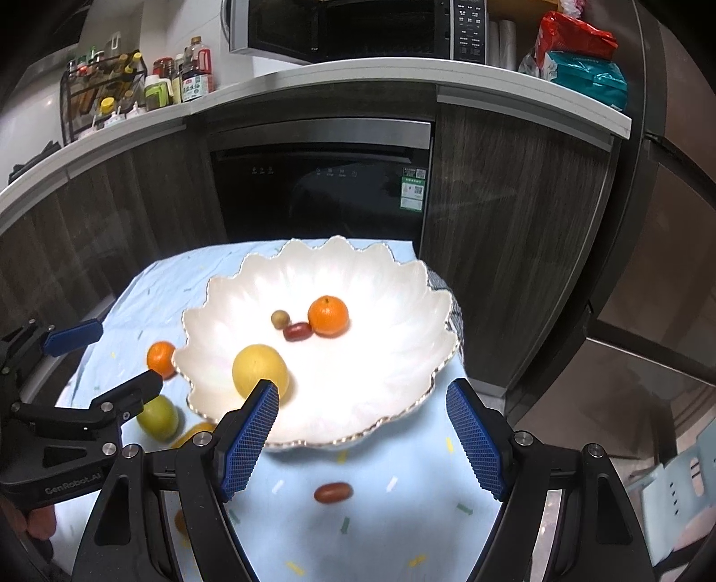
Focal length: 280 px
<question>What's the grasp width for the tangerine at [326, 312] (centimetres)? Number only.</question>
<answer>4.7</answer>
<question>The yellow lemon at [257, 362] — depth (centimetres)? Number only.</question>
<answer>22.3</answer>
